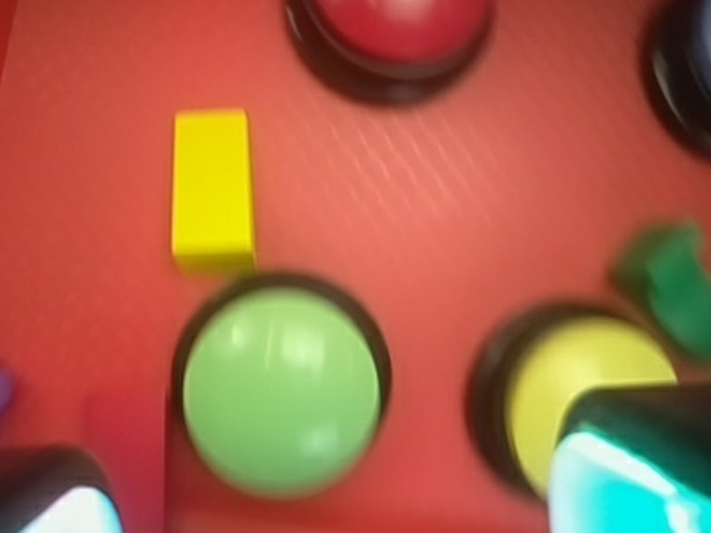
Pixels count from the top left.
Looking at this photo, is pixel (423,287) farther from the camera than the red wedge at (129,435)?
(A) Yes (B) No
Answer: (A)
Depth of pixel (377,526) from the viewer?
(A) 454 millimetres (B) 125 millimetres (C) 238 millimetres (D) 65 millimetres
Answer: (C)
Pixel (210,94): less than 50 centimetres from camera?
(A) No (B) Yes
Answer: (B)
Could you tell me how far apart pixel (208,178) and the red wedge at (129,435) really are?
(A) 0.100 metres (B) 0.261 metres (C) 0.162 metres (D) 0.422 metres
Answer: (A)
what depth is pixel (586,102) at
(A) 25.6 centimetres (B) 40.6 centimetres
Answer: (A)
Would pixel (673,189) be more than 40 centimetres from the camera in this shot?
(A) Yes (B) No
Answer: (B)
